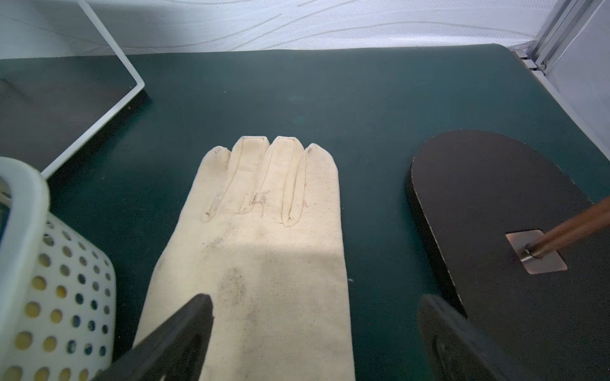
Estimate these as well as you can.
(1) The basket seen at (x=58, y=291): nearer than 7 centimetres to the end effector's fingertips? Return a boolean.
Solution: false
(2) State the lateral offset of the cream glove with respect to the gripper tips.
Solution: 4.3 centimetres to the left
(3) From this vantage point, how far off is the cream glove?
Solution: about 16.6 centimetres
